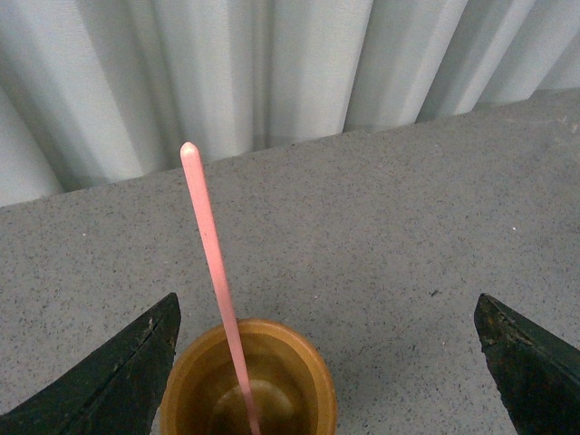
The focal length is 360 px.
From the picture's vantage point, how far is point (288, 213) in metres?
0.39

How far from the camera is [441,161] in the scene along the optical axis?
460mm

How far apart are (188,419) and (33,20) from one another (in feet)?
0.98

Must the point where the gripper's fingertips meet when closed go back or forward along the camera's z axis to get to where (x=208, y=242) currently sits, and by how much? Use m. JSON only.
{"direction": "forward", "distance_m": 0.054}

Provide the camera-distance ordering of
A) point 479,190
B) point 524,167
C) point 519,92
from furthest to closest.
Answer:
point 519,92 → point 524,167 → point 479,190

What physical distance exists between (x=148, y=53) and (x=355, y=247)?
0.919ft

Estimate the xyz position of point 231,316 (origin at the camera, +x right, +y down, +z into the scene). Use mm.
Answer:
(-28, 46, 174)

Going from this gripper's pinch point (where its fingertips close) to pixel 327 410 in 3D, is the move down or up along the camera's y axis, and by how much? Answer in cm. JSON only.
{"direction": "down", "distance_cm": 6.6}

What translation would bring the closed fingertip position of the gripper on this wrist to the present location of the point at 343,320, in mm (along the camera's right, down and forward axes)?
(39, 66, 223)

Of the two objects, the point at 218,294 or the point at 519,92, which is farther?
the point at 519,92

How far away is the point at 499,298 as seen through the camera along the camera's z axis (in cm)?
35.0

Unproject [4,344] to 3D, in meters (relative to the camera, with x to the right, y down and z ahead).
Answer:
(-0.231, 0.099, 0.288)

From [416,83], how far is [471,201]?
0.16 meters

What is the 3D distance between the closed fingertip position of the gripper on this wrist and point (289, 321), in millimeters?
228

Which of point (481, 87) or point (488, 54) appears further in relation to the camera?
point (481, 87)

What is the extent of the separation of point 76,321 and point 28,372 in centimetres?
4.7

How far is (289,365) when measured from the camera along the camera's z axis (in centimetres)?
20.0

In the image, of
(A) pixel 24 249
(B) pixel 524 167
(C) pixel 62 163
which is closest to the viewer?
(A) pixel 24 249

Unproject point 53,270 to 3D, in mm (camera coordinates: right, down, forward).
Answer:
(-217, 45, 328)

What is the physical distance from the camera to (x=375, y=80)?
0.47 metres

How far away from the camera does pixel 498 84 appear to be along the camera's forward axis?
53.2cm

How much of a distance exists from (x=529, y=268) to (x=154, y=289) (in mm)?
377

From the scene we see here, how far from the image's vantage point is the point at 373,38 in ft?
1.39

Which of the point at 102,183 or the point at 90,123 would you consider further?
the point at 102,183

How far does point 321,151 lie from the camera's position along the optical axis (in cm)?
45.2

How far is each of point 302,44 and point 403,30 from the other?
0.12m

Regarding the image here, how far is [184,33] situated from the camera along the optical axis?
333 millimetres
